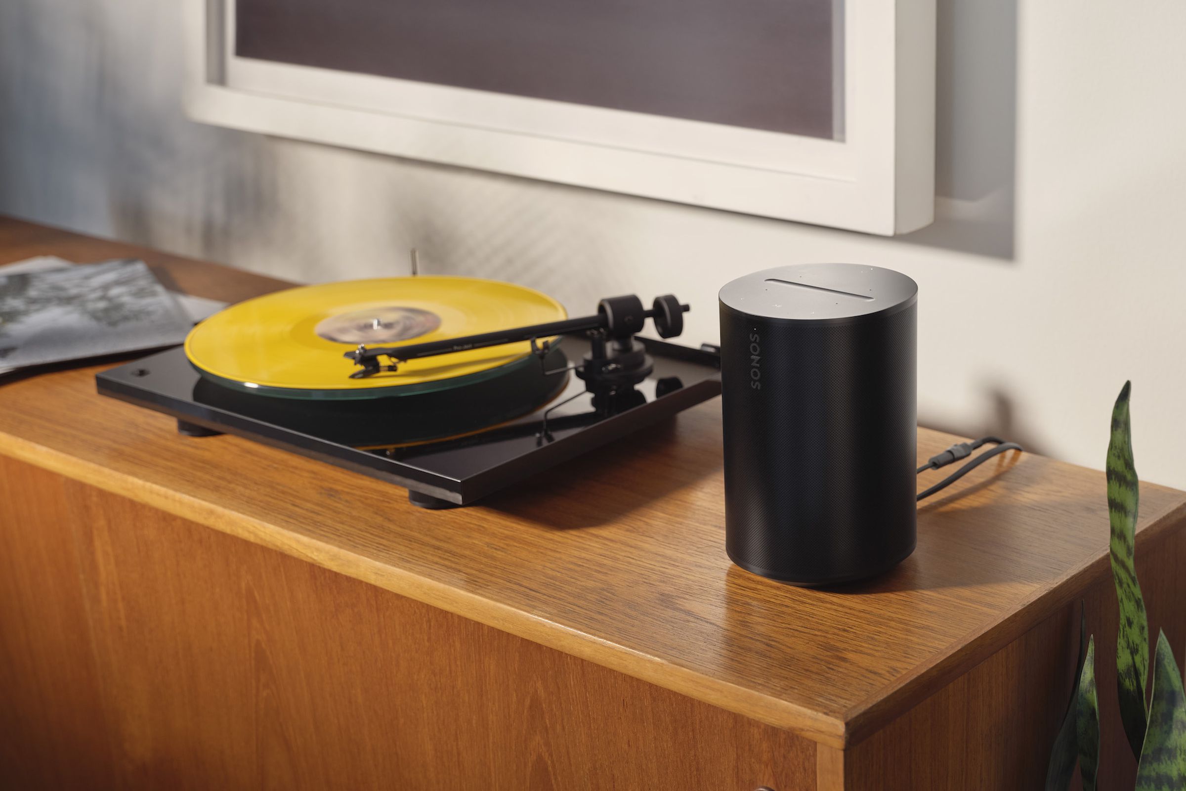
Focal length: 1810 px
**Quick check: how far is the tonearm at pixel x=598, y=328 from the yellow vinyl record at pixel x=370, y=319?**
0.6 feet

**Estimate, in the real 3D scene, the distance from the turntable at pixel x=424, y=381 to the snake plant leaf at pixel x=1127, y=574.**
1.7 feet

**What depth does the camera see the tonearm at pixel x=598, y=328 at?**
4.5 feet

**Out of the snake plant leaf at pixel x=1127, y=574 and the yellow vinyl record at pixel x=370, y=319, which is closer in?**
The snake plant leaf

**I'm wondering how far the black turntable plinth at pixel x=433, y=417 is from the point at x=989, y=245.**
1.4 feet

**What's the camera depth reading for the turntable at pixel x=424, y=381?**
4.3 feet

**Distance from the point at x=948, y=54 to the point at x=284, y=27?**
2.4 feet

